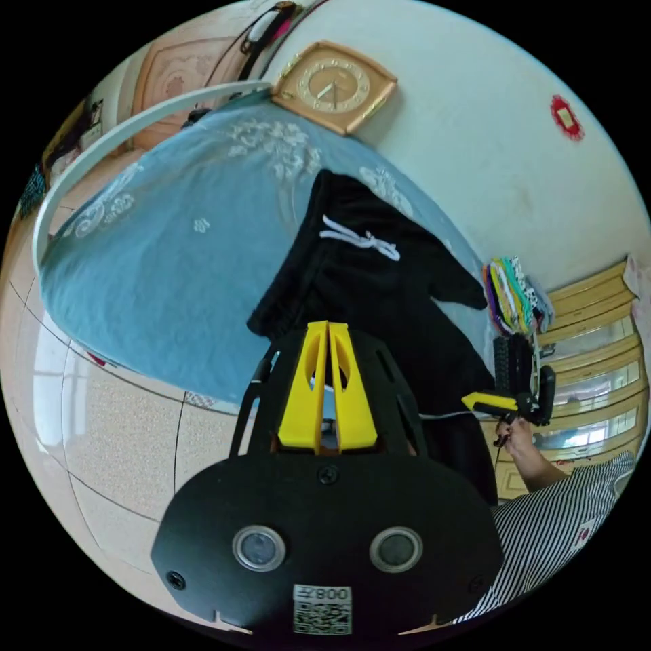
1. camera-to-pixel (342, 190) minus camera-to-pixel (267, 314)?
Roughly 4.6 in farther from the camera.
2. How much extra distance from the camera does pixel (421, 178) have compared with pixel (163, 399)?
Roughly 6.0 in farther from the camera.
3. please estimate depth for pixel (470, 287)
Looks like 24.6 in.
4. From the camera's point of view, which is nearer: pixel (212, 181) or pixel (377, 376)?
Pretty sure it's pixel (377, 376).
